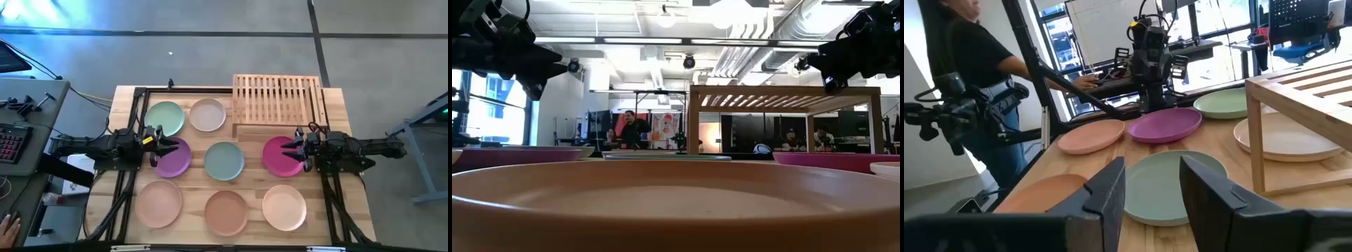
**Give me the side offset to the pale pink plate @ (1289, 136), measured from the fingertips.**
From here, 29.5 centimeters to the right.

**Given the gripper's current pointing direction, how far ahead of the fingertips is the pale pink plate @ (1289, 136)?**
About 31.0 centimeters.

